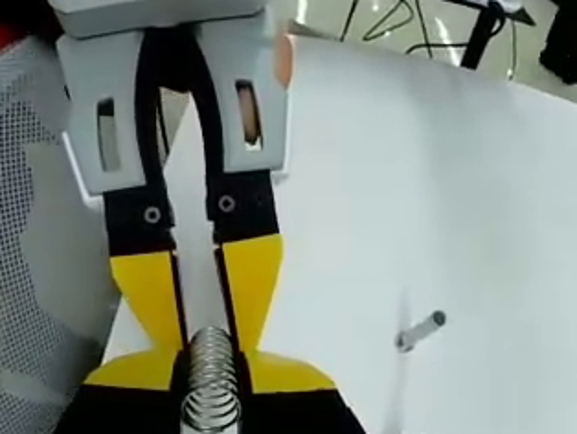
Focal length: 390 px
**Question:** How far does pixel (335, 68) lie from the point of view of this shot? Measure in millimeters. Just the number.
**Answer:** 473

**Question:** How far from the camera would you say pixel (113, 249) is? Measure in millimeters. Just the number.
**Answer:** 119

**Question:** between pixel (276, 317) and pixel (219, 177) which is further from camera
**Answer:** pixel (276, 317)

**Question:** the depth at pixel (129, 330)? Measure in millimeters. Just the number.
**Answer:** 264

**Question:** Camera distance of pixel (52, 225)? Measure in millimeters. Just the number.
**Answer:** 245

